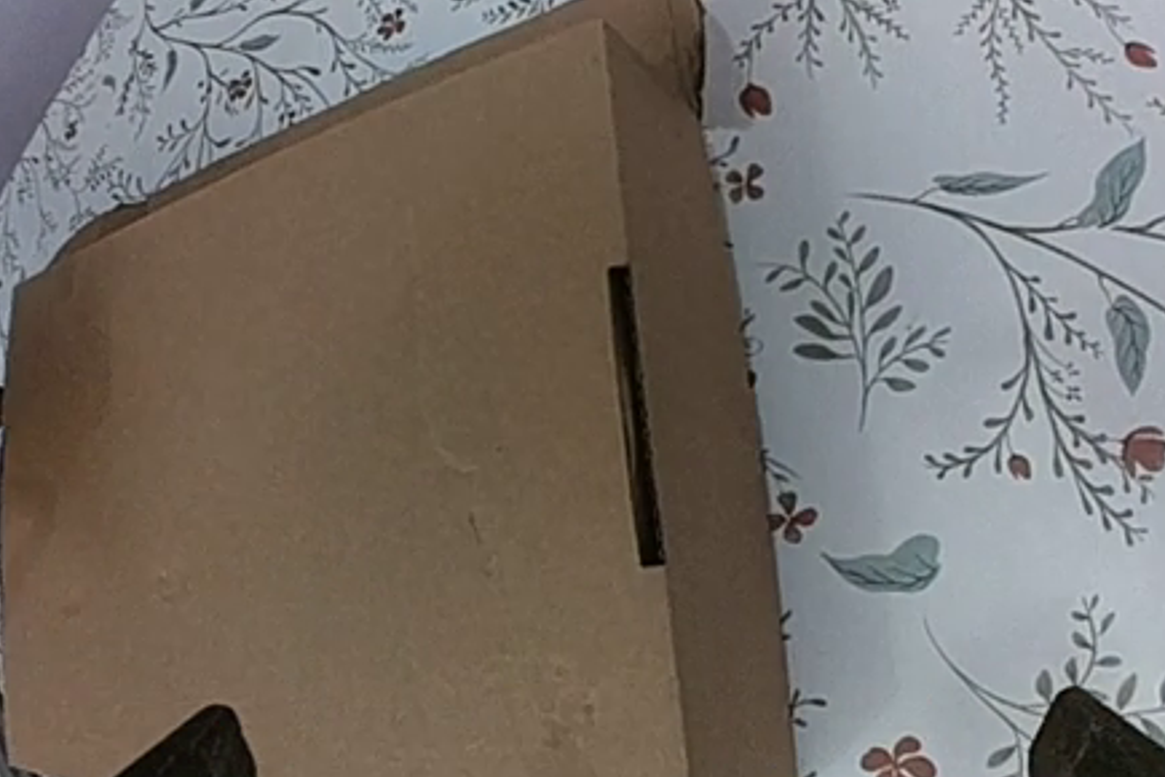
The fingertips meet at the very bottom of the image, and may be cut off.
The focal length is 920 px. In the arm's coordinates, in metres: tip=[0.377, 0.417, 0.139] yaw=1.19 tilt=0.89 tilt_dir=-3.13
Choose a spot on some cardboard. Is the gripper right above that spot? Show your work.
Cardboard: pixel (378, 464)
Spot straight below the gripper: (867, 681)
Error right in the image: about -0.090 m
Error up in the image: about 0.052 m
Image right, in the arm's axes = (cos(yaw), sin(yaw)) = (cos(1.19), sin(1.19)) = (0.372, 0.928)
Image up, in the arm's axes = (-sin(yaw), cos(yaw)) = (-0.928, 0.372)
Move = error right * image right + error up * image up = -0.090 * (0.372, 0.928) + 0.052 * (-0.928, 0.372) = (-0.082, -0.064) m
Goal = tip + move = (0.377, 0.417) + (-0.082, -0.064) = (0.295, 0.353) m
Distance to move = sqrt((-0.082)^2 + (-0.064)^2) = 0.104 m
Lined up (within 0.02 m)? 0.104 >= 0.02, so no
